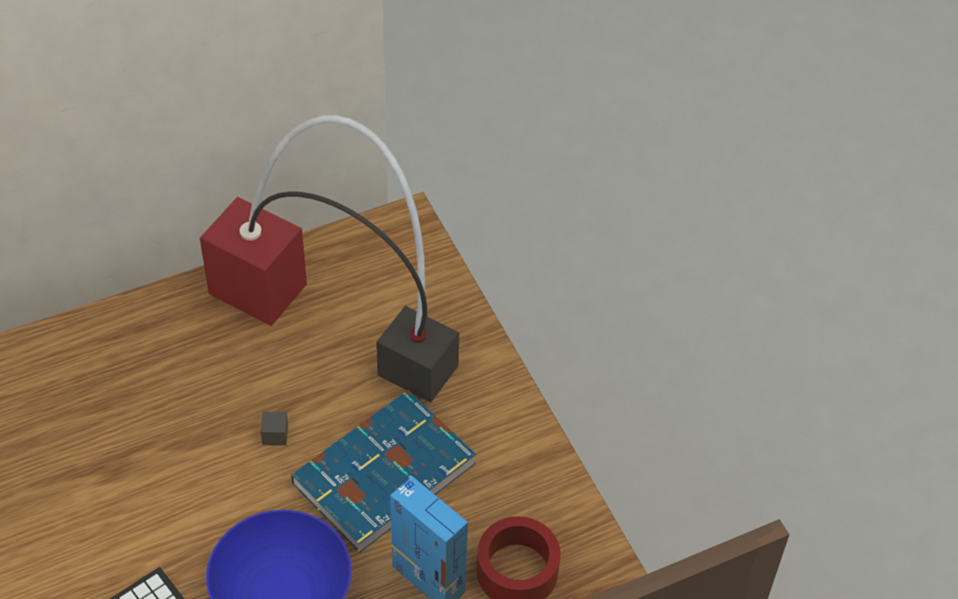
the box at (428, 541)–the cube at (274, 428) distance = 0.3 metres.
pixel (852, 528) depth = 3.0 metres.
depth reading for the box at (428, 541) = 2.0 metres.
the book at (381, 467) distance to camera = 2.2 metres.
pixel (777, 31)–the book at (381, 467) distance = 1.8 metres.
